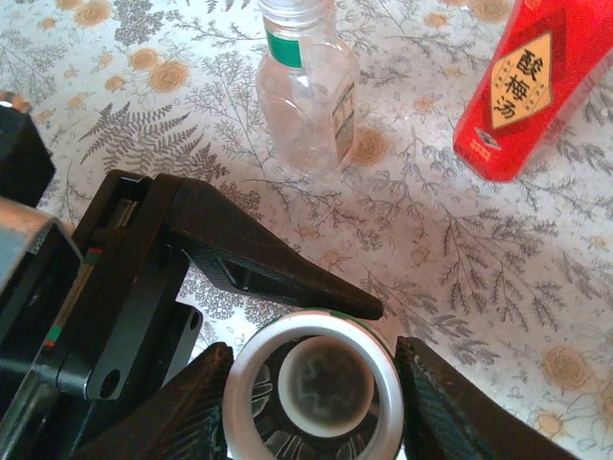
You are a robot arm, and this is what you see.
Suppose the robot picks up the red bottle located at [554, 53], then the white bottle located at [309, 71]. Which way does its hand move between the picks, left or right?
Left

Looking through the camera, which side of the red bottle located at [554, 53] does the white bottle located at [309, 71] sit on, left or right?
Left

